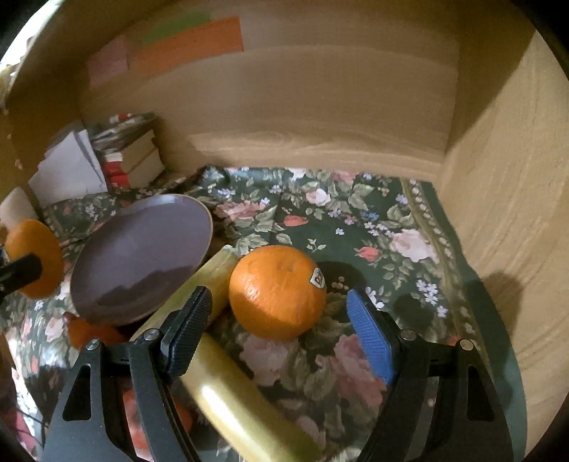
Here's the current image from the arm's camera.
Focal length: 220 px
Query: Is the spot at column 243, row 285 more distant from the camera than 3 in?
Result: Yes
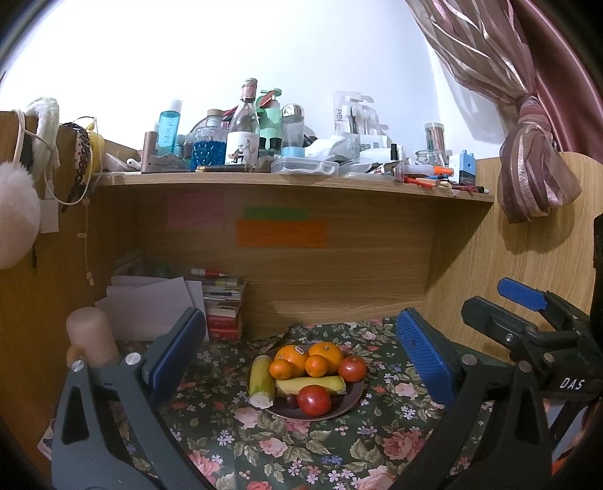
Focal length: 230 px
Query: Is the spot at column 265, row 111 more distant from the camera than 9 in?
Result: Yes
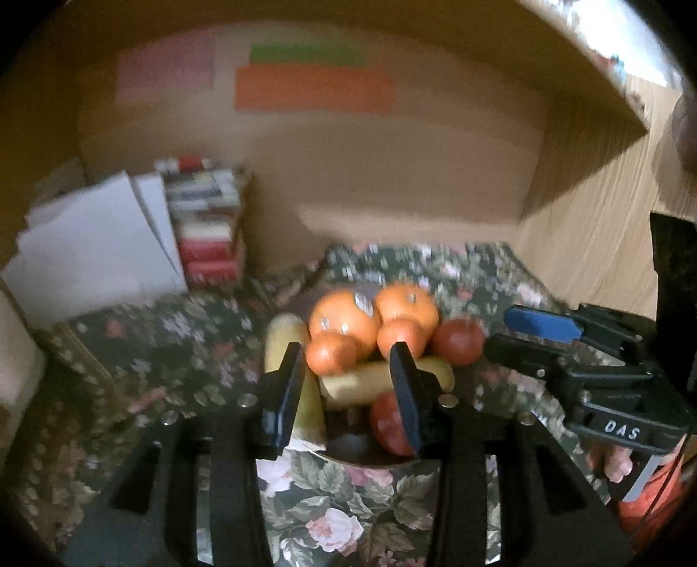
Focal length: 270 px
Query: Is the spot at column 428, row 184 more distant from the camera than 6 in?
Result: Yes
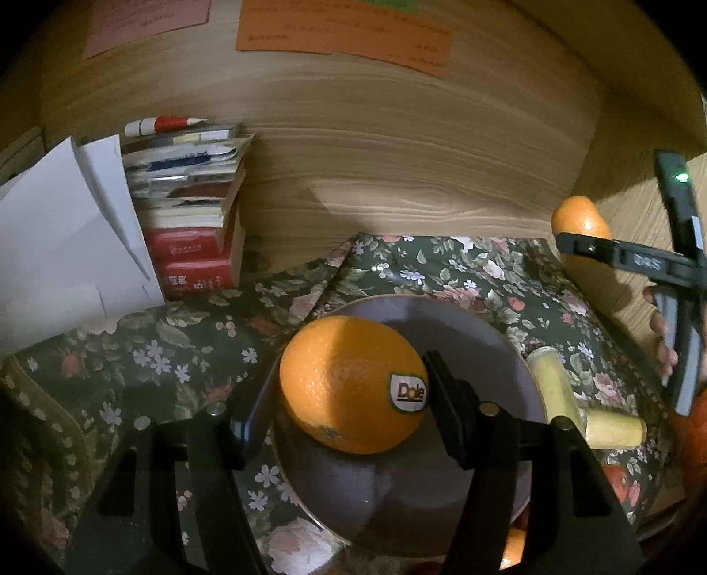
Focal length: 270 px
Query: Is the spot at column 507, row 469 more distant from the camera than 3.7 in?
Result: No
